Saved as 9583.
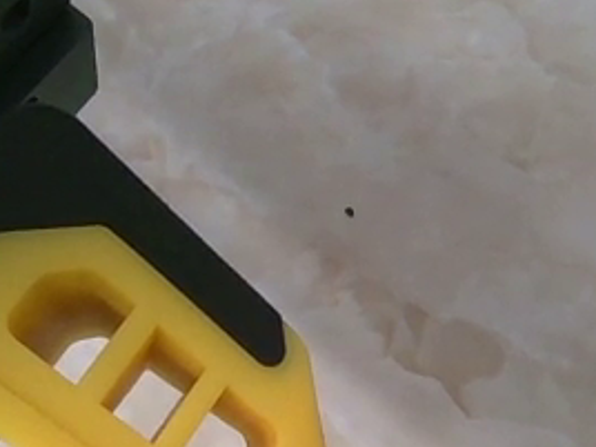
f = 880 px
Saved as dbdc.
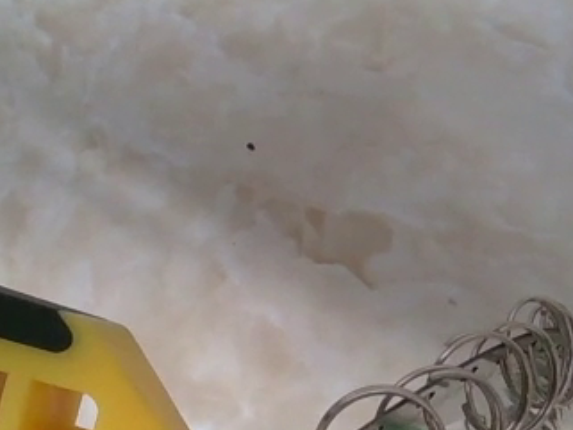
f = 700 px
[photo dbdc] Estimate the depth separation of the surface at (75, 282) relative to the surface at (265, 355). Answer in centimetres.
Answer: Approximately 5.2 centimetres.
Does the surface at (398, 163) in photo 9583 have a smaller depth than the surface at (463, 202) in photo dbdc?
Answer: No.
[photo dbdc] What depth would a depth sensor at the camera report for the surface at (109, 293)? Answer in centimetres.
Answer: Approximately 31.3 centimetres.
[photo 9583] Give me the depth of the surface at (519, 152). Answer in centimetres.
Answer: Approximately 31.5 centimetres.
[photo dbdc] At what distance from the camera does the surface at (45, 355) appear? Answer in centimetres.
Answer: Approximately 9.7 centimetres.
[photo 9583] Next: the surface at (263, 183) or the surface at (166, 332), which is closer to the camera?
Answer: The surface at (166, 332).
